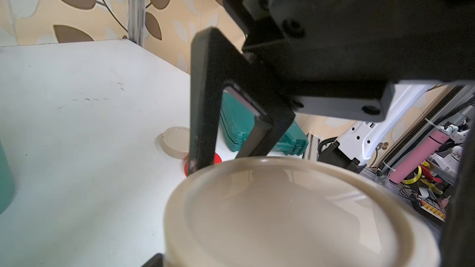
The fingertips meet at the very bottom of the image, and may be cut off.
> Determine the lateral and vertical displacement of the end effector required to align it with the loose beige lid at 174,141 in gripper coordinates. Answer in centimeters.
left: 18.9 centimeters, down: 7.5 centimeters
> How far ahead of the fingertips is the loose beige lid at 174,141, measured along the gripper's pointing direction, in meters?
0.304 meters
